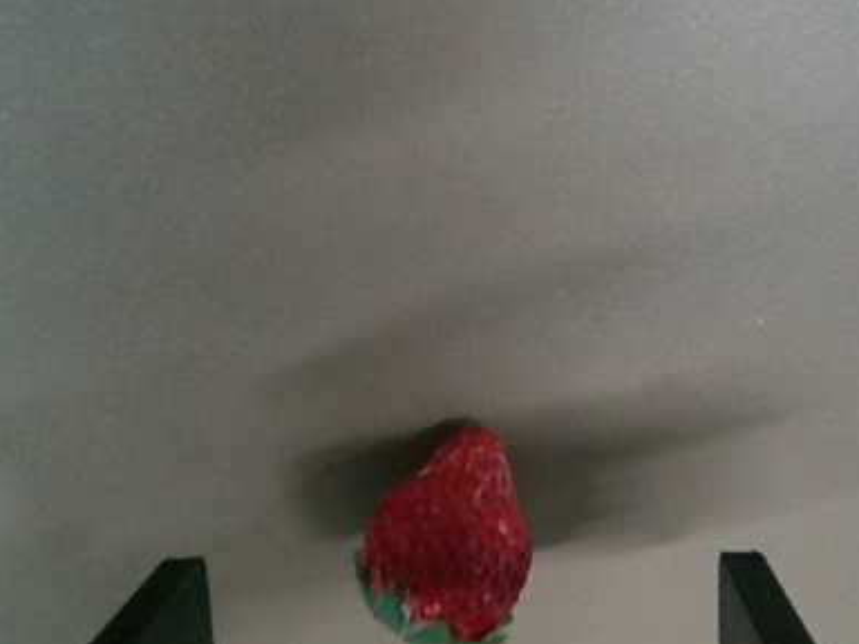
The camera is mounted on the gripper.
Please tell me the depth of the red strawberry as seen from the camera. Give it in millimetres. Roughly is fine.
146
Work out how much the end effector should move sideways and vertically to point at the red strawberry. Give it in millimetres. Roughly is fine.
1 left, 13 up
